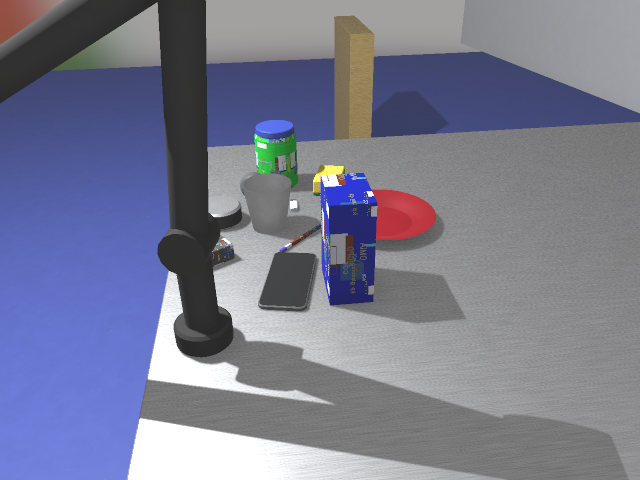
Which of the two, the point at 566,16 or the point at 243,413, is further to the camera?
the point at 566,16

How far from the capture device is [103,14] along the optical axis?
54.1cm

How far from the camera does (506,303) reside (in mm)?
839

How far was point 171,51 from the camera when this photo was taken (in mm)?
555

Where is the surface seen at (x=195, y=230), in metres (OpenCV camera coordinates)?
(-0.149, -0.011, 0.665)

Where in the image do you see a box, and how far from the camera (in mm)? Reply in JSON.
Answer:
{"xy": [348, 238], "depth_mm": 783}

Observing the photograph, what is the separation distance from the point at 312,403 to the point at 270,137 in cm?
60.9

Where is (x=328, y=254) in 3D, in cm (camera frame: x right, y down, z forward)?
(1.2, 2.1, 80.5)

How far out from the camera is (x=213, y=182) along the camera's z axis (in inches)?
48.39

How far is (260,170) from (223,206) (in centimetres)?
15.5

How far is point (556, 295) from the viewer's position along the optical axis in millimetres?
854

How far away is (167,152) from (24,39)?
0.577 ft

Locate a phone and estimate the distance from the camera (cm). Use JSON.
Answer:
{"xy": [288, 282], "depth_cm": 88.0}

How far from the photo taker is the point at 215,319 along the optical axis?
0.747 meters

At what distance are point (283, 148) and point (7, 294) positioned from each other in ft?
4.939

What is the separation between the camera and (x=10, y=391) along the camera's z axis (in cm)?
166.2

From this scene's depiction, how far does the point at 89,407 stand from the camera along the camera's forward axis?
160.3cm

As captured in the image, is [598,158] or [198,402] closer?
[198,402]

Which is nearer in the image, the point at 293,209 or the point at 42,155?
the point at 293,209
